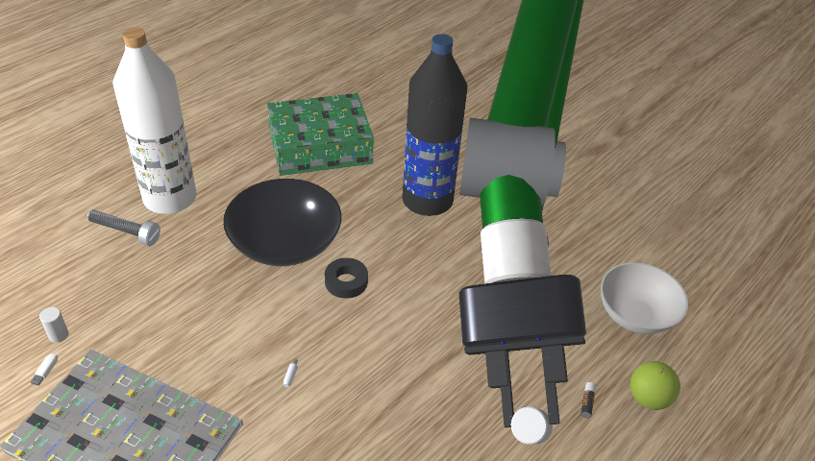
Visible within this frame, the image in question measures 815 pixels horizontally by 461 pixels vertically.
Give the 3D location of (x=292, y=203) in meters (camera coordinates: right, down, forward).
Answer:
(-0.188, -0.045, 1.314)

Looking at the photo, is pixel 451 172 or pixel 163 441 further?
pixel 451 172

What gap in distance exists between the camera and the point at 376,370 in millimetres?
1116

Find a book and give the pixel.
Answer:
(120, 420)

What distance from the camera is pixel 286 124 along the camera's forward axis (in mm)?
1393

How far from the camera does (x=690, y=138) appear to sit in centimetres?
152.2

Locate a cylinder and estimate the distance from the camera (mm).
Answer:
(530, 425), 731 mm

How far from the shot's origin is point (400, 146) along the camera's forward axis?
4.798 feet

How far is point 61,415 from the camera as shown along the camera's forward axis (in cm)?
102.7

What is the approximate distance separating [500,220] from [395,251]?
515mm

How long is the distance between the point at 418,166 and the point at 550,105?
44.8 cm

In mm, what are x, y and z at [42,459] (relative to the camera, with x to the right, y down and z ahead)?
(-448, 282, 983)

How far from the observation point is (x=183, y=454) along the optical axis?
0.997m

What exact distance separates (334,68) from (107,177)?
508mm

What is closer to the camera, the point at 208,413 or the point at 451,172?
the point at 208,413

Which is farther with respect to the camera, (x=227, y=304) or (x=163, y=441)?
(x=227, y=304)

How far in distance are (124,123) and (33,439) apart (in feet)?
1.534

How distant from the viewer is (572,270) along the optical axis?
126.7 cm

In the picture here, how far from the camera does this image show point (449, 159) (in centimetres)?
126.1
